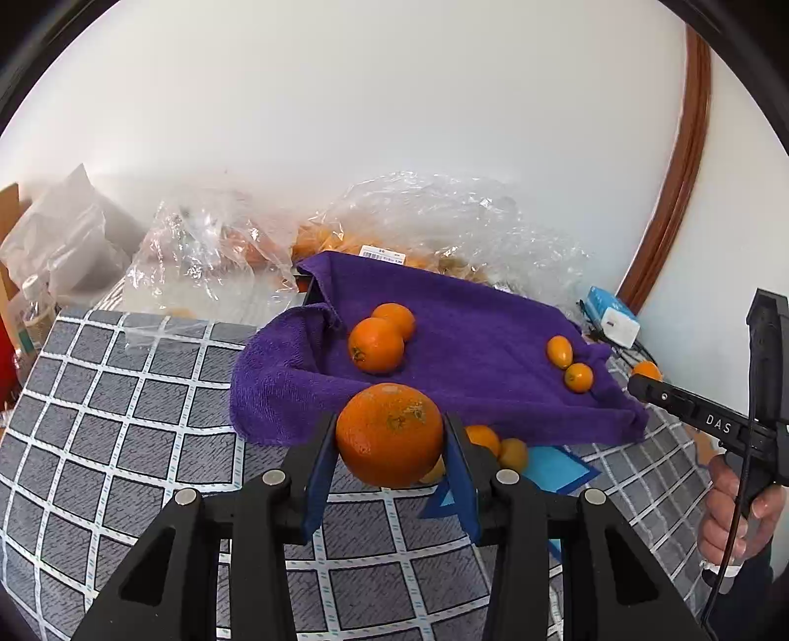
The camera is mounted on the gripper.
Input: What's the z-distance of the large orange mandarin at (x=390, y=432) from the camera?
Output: About 0.095 m.
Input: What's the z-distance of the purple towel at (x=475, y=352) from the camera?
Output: About 0.298 m.
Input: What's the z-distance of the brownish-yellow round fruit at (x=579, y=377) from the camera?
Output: About 0.277 m.
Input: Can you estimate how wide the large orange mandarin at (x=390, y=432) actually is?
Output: About 0.037 m.
